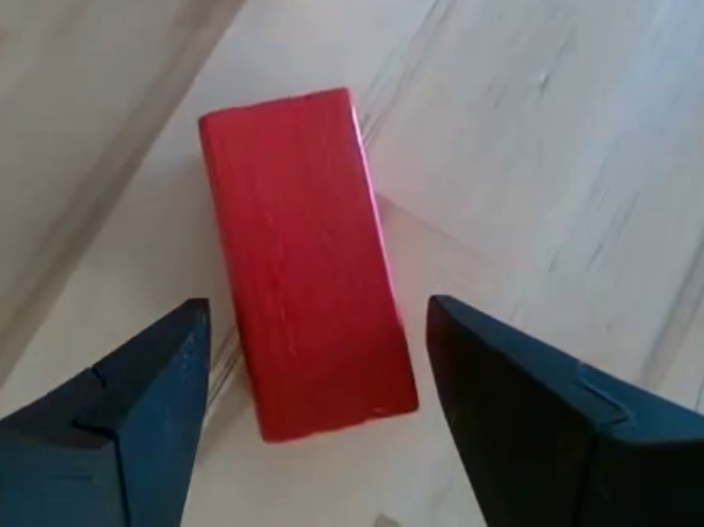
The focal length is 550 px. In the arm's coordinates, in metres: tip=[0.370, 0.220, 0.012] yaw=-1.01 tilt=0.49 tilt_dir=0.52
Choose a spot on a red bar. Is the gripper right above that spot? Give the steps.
Red bar: at (305, 258)
Going straight down, the gripper lands at: (326, 318)
Gap right in the picture ≈ -0.005 m
Gap up in the picture ≈ 0.011 m
Picture right, in the arm's axes = (cos(yaw), sin(yaw)) = (cos(-1.01), sin(-1.01)) = (0.532, -0.847)
Picture up, in the arm's axes = (-sin(yaw), cos(yaw)) = (0.847, 0.532)
Move = gap right * picture right + gap up * picture up = -0.005 * (0.532, -0.847) + 0.011 * (0.847, 0.532) = (0.007, 0.010) m
Goal = tip + move = (0.370, 0.220) + (0.007, 0.010) = (0.377, 0.230) m
Distance to move = sqrt(0.007^2 + 0.010^2) = 0.012 m
Lined up (within 0.02 m)? 0.012 < 0.02, so yes
